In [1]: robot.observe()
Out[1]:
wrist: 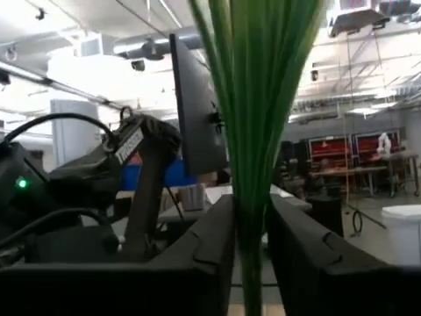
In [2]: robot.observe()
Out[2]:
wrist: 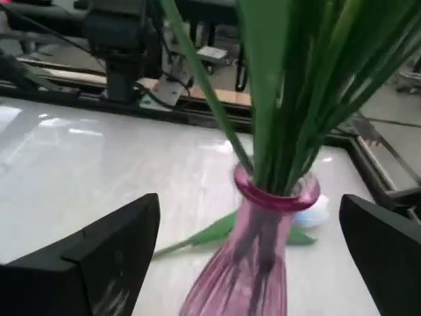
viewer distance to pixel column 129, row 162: 34.6 centimetres.
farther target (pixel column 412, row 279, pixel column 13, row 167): Pixel column 13, row 167.
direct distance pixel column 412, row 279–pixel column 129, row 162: 31.6 centimetres.
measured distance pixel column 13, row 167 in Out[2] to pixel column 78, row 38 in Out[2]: 53.7 centimetres.
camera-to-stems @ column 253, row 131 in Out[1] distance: 8.4 centimetres.
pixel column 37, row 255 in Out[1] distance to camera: 25.7 centimetres.
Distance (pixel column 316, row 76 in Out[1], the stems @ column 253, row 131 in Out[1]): 460.2 centimetres.
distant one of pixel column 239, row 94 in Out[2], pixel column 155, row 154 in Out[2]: Pixel column 239, row 94 in Out[2].
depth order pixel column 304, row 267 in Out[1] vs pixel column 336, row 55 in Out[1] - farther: Pixel column 336, row 55 in Out[1].
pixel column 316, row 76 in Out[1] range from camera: 422.1 centimetres.
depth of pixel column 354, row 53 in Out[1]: 373.5 centimetres.
